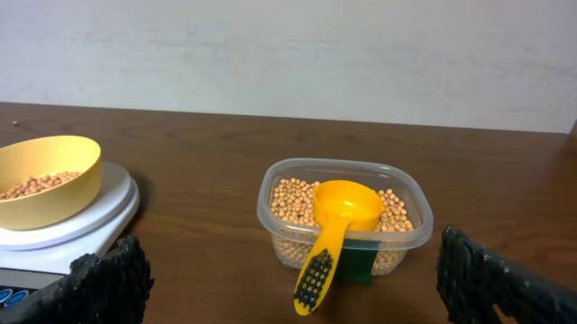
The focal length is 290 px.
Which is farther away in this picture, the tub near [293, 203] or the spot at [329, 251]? the tub near [293, 203]
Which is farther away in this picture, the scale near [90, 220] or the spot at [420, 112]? the spot at [420, 112]
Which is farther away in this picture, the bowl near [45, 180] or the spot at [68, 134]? the spot at [68, 134]
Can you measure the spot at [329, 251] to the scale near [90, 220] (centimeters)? 24.1 centimeters
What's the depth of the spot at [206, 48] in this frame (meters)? 0.553 meters
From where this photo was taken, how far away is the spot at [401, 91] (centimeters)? 58.2 centimeters
